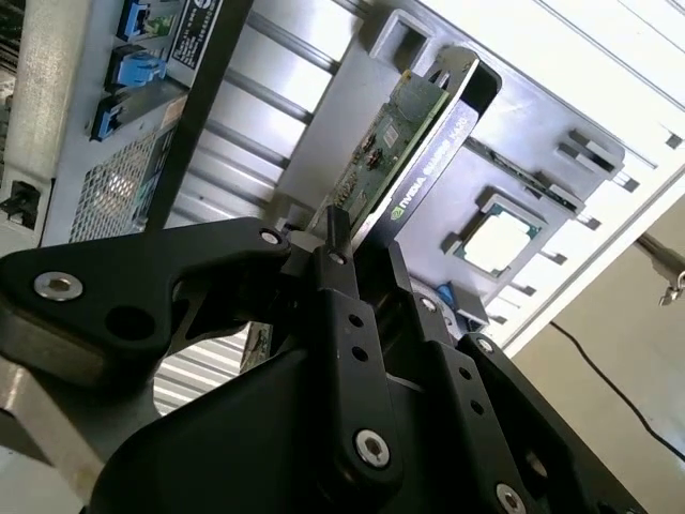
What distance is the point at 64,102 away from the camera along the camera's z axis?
139 mm

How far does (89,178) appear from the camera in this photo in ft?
0.607

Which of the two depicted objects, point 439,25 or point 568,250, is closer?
point 439,25

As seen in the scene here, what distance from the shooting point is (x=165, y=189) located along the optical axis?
31.6 centimetres

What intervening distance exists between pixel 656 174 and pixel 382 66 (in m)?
0.234

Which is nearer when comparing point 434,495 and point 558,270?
point 434,495

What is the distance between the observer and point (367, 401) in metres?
0.070

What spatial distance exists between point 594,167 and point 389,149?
0.227 m

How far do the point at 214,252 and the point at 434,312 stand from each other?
62 mm

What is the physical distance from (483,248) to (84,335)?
32.0cm

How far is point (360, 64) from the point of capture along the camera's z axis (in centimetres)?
28.6

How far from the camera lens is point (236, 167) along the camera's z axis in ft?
1.082

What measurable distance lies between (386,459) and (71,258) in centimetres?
6.1

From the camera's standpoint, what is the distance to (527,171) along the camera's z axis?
32.2 centimetres

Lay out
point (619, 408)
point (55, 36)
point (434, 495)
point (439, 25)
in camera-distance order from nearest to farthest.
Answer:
point (434, 495), point (55, 36), point (439, 25), point (619, 408)

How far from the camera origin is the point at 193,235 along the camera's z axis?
9.4 centimetres

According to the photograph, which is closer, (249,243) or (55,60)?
(249,243)

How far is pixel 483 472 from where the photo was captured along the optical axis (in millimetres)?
67

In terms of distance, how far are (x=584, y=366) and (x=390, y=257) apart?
180.9 centimetres

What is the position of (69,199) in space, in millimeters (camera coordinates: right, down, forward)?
(-114, -24, 176)

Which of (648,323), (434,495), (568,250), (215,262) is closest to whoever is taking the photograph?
(434,495)

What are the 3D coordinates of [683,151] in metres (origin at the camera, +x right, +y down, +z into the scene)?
(0.262, -0.080, 0.321)

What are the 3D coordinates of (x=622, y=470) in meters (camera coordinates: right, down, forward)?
(1.335, 1.019, 1.990)
